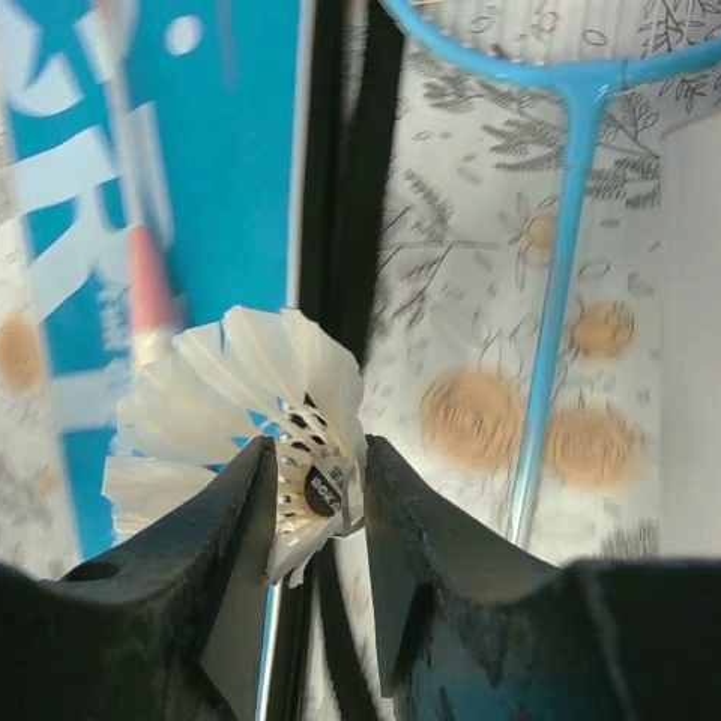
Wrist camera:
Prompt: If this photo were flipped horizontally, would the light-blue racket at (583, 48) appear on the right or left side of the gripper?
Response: left

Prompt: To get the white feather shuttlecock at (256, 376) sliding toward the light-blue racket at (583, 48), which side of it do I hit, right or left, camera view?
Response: left

